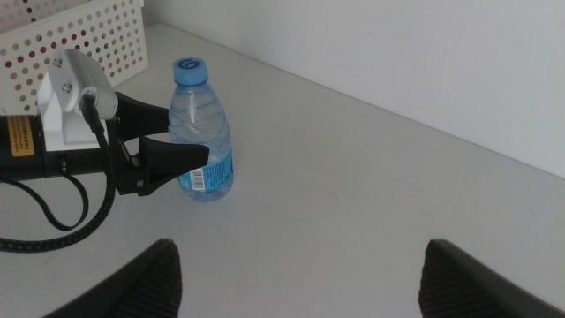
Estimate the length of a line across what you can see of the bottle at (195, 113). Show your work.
Actual size ~ 16.5 cm
Edges: (185, 58), (212, 200)
Apparent size = sqrt((212 - 185)**2 + (200 - 58)**2) = 145 px
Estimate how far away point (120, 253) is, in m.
0.42
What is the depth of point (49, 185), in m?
0.49
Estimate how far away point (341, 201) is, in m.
0.48
